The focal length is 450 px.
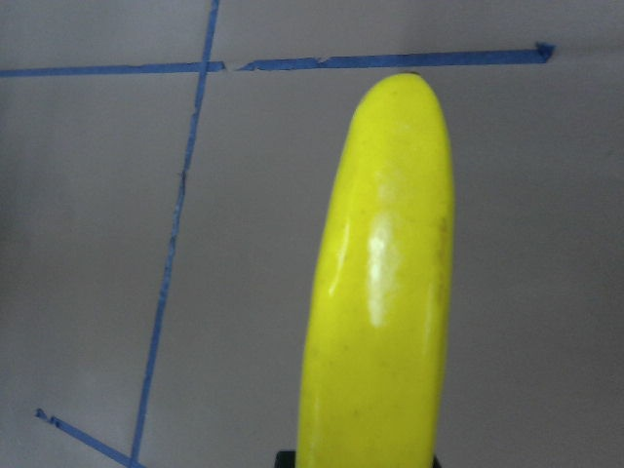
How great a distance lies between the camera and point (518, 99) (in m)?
0.311

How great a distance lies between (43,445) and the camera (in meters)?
0.504

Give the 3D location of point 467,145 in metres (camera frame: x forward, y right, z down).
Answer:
(0.323, 0.111, -0.062)

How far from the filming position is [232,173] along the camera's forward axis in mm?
418

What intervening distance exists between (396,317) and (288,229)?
0.897ft

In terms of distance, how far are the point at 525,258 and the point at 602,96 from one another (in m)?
0.115

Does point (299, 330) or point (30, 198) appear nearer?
point (299, 330)

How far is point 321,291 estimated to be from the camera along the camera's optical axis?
12.9cm

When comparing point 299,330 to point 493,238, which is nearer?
point 493,238

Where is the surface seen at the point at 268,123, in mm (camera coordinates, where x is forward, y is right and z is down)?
(404, -40, -98)

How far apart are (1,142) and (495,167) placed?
2.032 feet

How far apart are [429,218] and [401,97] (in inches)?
1.80

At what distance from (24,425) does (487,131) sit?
0.583 metres

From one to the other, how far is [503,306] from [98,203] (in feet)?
1.386

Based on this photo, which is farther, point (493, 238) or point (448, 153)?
point (493, 238)

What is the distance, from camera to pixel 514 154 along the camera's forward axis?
30.9cm

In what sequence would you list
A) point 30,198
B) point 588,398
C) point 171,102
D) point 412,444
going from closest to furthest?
point 412,444, point 588,398, point 171,102, point 30,198

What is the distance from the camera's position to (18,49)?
60.3 cm

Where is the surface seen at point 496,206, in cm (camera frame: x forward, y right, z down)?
(31.1, 12.6, -1.8)

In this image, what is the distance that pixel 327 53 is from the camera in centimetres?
38.4

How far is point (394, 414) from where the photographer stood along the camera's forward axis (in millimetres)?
112

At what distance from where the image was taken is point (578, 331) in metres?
0.282

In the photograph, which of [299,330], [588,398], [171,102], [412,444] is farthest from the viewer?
[171,102]
